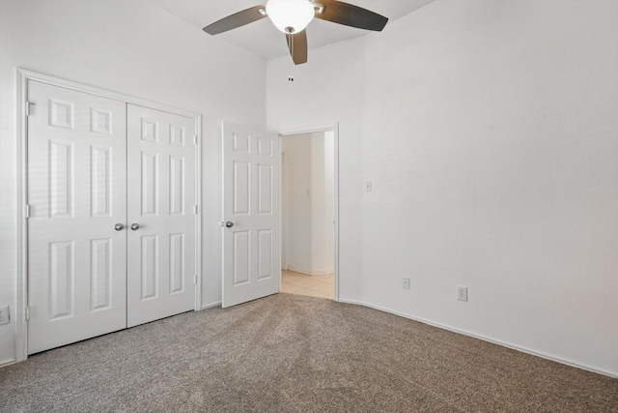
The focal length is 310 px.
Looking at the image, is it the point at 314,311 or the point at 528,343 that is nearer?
the point at 528,343

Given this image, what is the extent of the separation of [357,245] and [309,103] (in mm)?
1756

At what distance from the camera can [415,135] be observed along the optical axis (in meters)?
2.96

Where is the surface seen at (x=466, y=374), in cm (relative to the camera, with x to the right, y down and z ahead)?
(102, 108, 199)

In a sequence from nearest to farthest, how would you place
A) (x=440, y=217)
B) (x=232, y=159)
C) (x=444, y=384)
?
(x=444, y=384)
(x=440, y=217)
(x=232, y=159)

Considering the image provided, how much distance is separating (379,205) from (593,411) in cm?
208

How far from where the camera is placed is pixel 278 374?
1984mm

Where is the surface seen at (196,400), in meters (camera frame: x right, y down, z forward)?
(-0.63, 1.08, 1.72)

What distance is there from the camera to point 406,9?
2.89 meters

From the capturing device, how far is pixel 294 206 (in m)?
5.16

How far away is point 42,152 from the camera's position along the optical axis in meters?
2.24

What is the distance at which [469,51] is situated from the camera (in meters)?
2.60

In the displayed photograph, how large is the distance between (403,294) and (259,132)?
2.37 metres

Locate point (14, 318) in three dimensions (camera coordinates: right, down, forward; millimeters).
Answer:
(-2032, 774, 2133)

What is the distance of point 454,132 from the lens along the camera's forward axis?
107 inches

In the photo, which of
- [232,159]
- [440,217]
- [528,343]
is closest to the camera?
[528,343]

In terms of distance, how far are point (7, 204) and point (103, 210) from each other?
0.58 m

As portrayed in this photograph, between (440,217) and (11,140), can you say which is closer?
(11,140)

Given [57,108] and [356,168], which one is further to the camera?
[356,168]

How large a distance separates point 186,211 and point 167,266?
0.57 metres

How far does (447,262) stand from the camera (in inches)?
109

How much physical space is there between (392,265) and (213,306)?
1.96 m

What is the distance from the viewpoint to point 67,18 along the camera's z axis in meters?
2.35
